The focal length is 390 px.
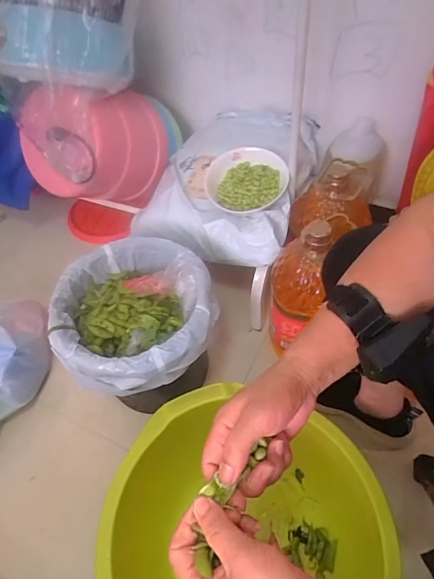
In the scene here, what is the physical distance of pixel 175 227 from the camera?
882mm

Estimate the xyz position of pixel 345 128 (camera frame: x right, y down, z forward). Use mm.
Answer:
(333, -418, 1020)

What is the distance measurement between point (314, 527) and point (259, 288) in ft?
1.539

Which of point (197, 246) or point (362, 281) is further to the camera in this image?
point (197, 246)

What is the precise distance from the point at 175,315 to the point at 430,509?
57.8 centimetres

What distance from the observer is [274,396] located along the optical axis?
0.316m

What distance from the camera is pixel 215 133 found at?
3.548 feet

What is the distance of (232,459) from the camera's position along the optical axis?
29.9 centimetres

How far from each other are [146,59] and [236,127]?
1.049 ft

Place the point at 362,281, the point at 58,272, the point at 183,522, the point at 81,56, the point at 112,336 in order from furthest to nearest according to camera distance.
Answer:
1. the point at 58,272
2. the point at 81,56
3. the point at 112,336
4. the point at 362,281
5. the point at 183,522

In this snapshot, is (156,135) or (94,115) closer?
(94,115)

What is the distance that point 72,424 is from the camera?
0.854 metres

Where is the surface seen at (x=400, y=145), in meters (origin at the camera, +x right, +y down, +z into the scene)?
(0.484, -0.379, 1.039)

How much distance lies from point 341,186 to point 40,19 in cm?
64.7

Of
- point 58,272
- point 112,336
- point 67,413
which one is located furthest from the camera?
point 58,272

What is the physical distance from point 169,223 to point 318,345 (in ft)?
1.977

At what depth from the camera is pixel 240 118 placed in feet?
3.473

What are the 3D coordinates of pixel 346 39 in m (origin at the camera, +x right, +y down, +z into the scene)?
(0.274, -0.531, 0.836)

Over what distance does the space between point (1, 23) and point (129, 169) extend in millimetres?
388

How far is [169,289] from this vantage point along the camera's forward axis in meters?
0.735

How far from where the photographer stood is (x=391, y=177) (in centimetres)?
106.0

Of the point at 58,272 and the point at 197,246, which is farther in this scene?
the point at 58,272

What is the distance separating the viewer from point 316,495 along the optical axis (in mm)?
707
